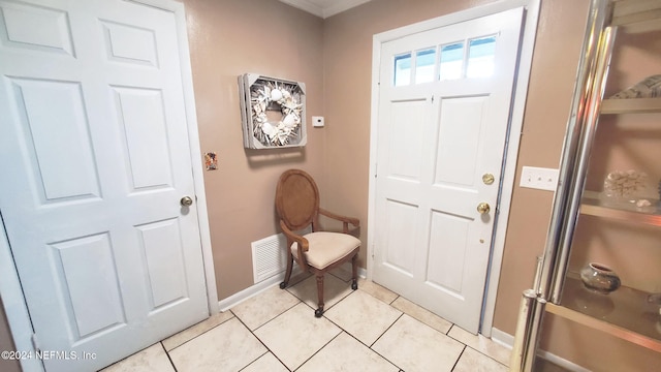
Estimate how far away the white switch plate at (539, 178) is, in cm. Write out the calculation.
Opposite edges: (520, 176), (557, 181)
Physical size ≈ 20.8 cm
Apparent size = √((557 - 520)² + (181 - 176)²) = 37 px
Focal length ≈ 250 px
Distance = focal length · physical size / apparent size = 250 · 20.8 / 37 = 140.5 cm
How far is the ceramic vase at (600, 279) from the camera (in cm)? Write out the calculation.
Opposite edges: (580, 271), (620, 284)
Physical size ≈ 18.5 cm
Apparent size = √((620 - 580)² + (284 - 271)²) = 42 px
Distance = focal length · physical size / apparent size = 250 · 18.5 / 42 = 110.1 cm
